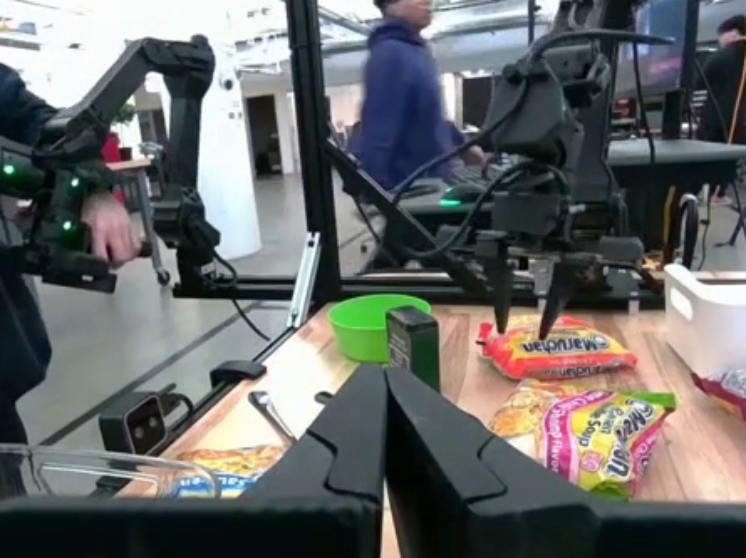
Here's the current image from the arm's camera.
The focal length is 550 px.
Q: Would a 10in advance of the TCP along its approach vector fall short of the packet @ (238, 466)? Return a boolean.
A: False
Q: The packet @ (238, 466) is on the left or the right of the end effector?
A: Left for the packet @ (238, 466).
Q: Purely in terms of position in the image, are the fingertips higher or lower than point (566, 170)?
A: In the image, the fingertips appear lower than point (566, 170).
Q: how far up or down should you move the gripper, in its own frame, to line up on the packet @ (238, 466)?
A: The gripper should go 7.0in down.
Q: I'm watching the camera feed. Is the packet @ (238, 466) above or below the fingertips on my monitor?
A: The packet @ (238, 466) appears below the fingertips in the image.
